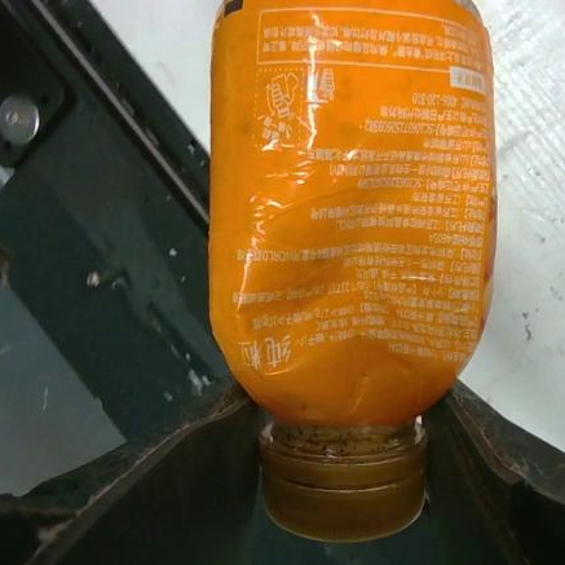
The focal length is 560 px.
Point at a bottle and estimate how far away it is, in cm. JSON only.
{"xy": [352, 113], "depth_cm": 10.2}
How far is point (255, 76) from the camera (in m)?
0.103
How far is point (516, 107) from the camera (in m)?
0.274
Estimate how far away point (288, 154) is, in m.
0.104
